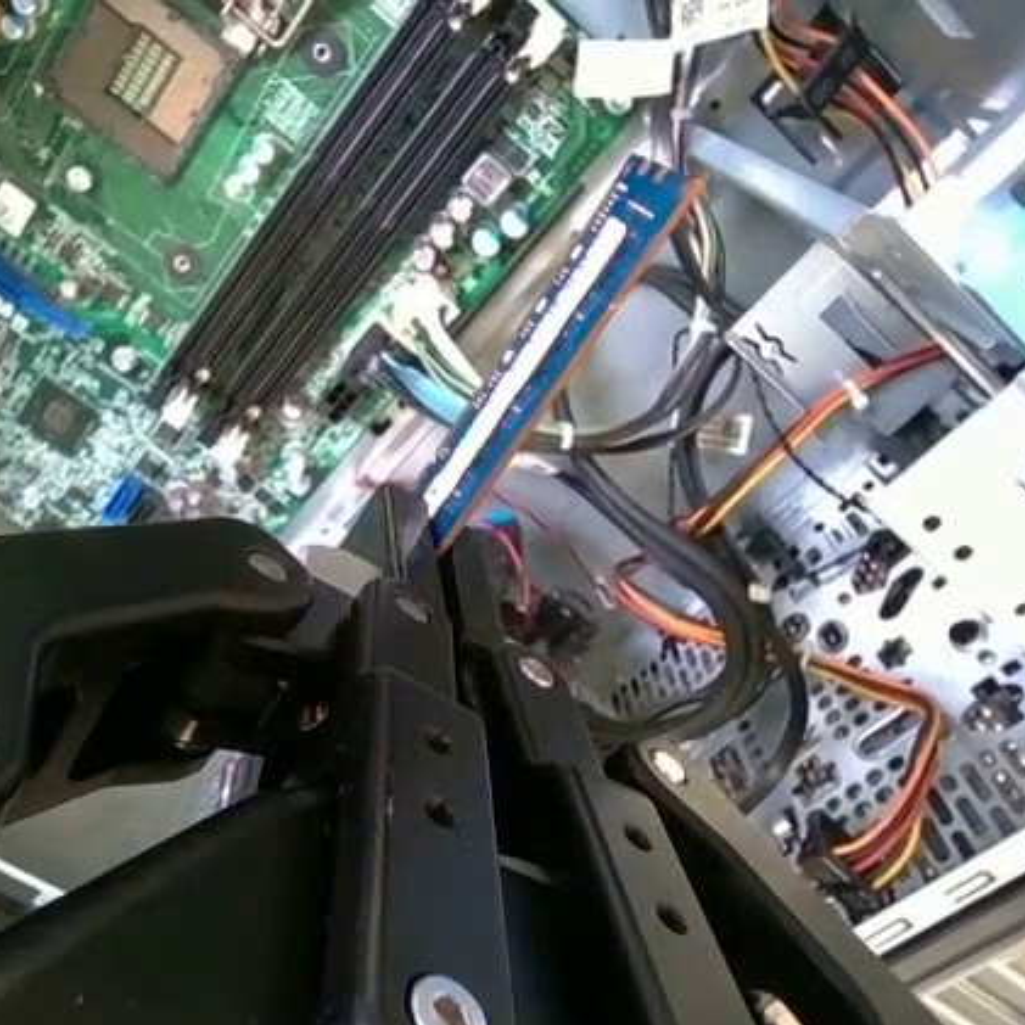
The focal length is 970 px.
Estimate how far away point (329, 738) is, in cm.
9.9
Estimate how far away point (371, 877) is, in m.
0.071
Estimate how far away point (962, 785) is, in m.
0.243
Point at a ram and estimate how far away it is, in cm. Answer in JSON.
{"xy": [534, 366], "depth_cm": 14.8}
